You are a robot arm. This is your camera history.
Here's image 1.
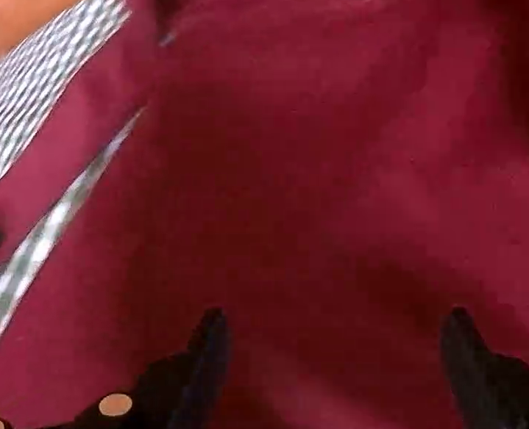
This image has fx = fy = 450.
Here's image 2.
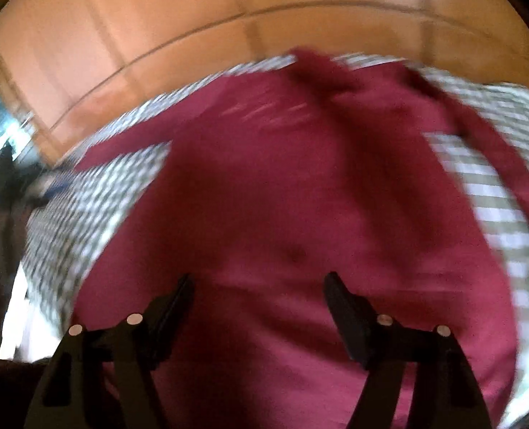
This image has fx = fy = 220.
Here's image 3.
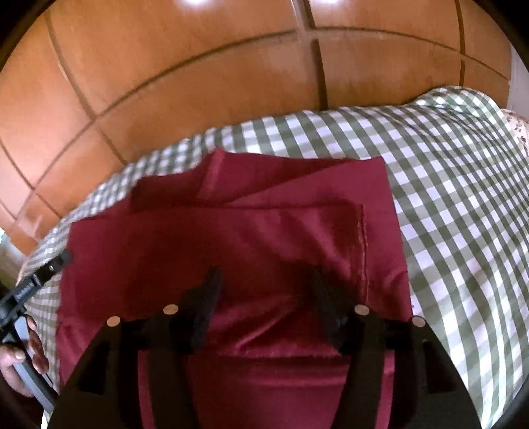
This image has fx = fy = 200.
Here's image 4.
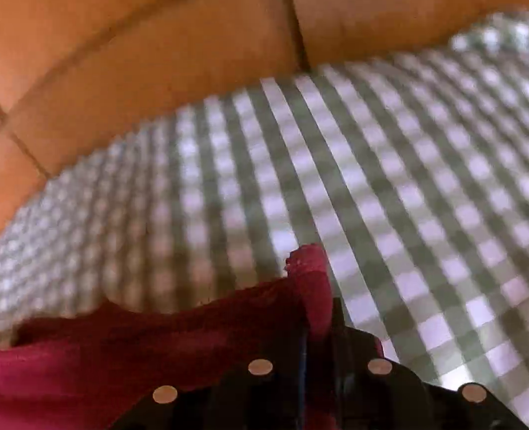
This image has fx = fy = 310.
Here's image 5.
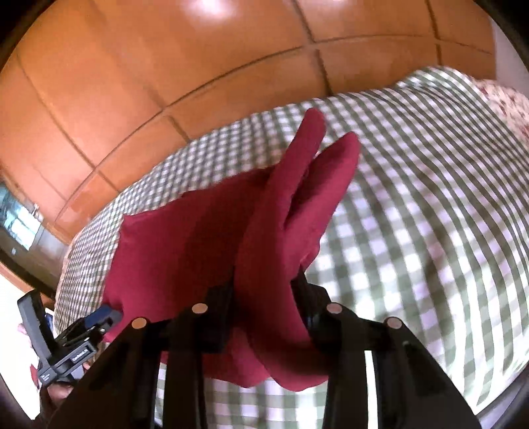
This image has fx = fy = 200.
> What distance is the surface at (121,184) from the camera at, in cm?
62.9
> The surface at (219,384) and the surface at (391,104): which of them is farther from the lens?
surface at (391,104)
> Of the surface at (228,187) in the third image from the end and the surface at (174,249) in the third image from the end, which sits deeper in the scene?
surface at (228,187) in the third image from the end
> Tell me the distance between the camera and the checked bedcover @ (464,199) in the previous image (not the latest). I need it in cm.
17.0
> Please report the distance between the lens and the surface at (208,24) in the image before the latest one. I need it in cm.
30.7
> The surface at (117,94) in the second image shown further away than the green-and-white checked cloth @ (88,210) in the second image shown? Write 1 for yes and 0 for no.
1
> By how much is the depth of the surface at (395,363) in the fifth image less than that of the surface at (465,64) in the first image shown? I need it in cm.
13.7
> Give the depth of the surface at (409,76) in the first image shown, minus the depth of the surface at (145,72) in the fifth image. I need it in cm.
-14.9
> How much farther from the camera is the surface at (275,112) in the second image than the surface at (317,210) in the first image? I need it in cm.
7.4
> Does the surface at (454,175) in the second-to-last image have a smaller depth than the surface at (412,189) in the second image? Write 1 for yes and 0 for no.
0
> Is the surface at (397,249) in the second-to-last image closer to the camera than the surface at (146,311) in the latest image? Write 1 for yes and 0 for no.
1
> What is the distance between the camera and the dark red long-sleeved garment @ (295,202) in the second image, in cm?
18.0
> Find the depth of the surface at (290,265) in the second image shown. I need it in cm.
15.3
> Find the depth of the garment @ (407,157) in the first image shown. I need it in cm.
17.1
